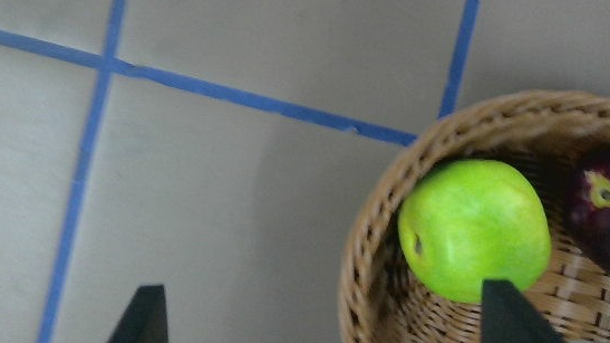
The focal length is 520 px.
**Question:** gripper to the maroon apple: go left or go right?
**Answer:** right

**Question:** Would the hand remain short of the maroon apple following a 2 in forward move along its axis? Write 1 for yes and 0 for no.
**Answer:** 1

